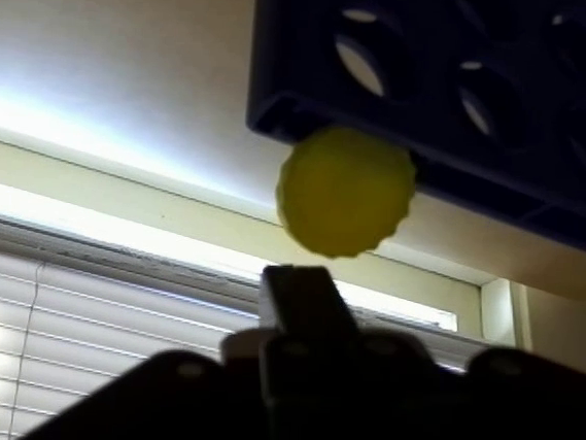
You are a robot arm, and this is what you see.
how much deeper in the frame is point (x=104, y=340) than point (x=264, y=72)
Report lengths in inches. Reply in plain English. My estimate is 18.2 in.
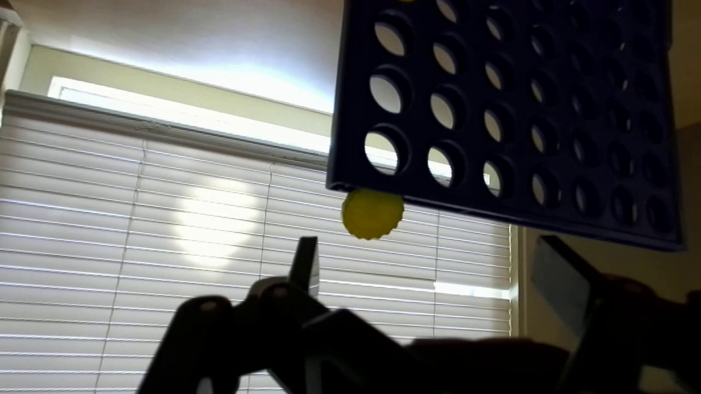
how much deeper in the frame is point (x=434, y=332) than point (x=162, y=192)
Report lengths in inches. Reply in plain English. My estimate is 5.3 in.
